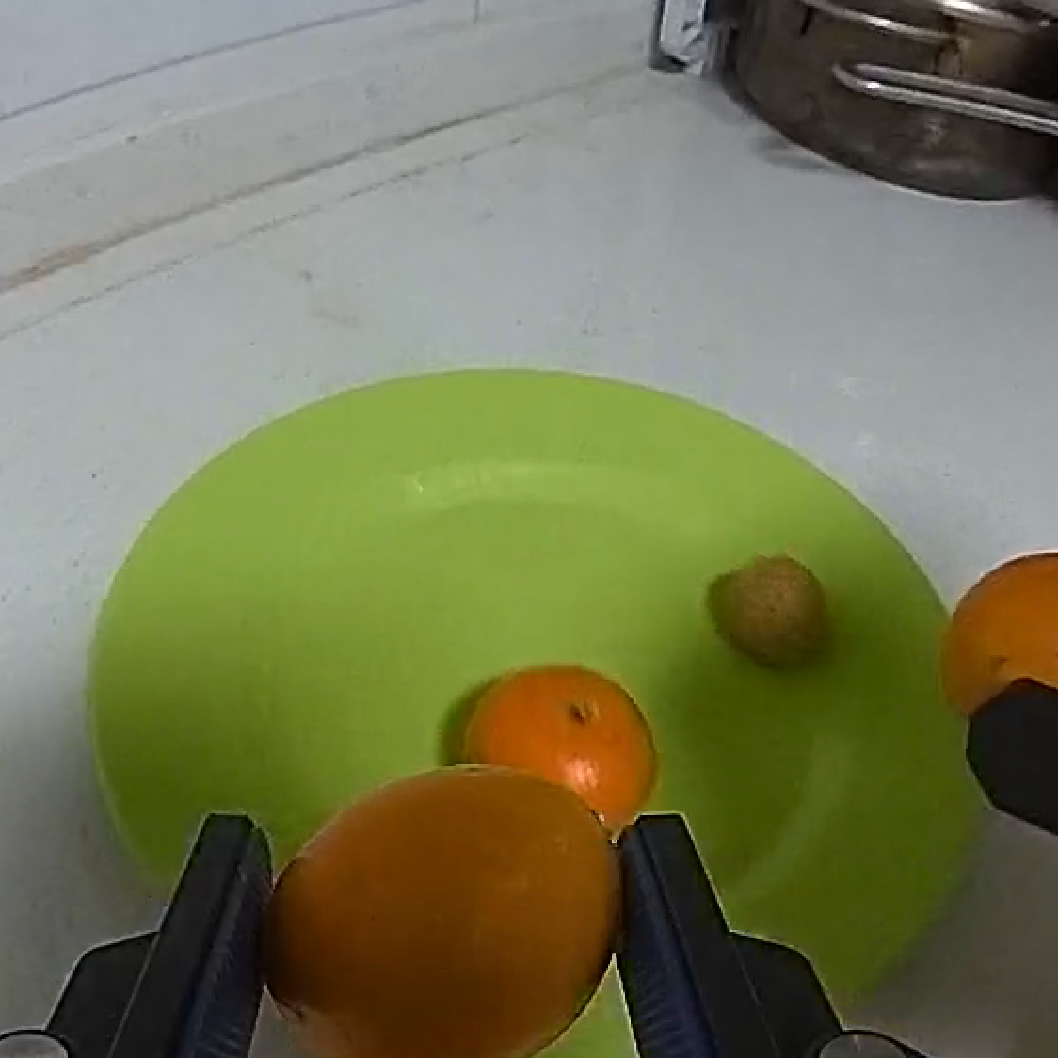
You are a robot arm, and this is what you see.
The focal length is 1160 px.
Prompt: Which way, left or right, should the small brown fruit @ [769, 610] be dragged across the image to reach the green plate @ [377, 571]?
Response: left

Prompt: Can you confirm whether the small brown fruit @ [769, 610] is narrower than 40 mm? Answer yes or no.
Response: yes

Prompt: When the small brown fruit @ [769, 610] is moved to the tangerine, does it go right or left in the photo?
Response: left

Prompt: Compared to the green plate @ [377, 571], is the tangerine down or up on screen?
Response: down

